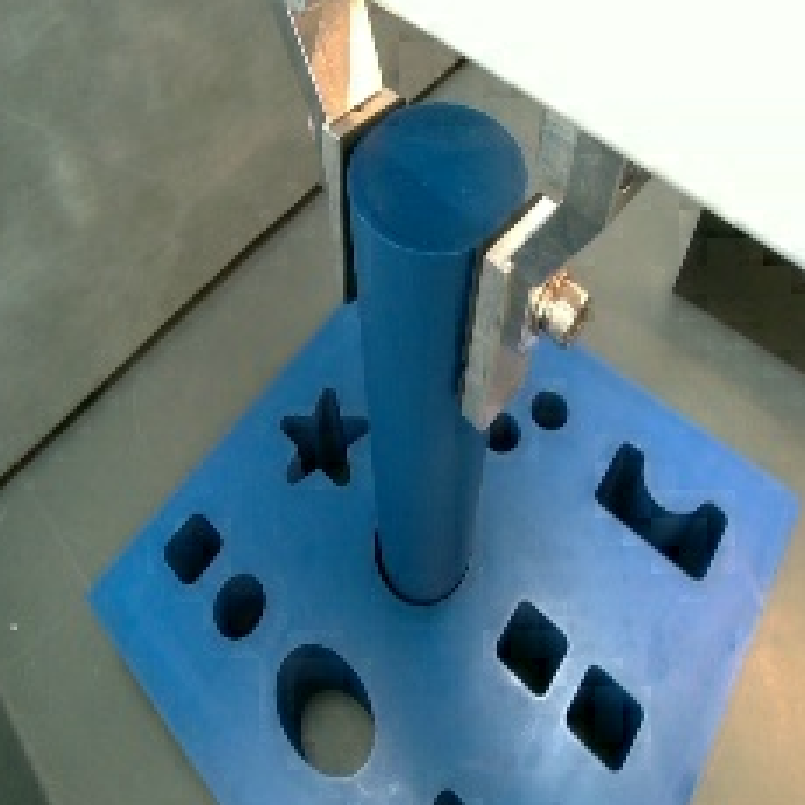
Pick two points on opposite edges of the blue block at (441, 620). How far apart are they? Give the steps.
True span ~ 24.2 cm
Edge pixels: (163, 515), (716, 725)
Apparent span = sqrt((716 - 163)**2 + (725 - 515)**2) = 592 px
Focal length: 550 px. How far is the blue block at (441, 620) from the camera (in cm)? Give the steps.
Distance = focal length * true span / apparent span = 550 * 24.2 / 592 = 22.5 cm
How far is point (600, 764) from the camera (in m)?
0.200
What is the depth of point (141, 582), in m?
0.245
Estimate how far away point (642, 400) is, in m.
0.267
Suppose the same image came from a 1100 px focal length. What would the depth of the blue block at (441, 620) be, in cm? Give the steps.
Distance = focal length * true span / apparent span = 1100 * 24.2 / 592 = 45.0 cm
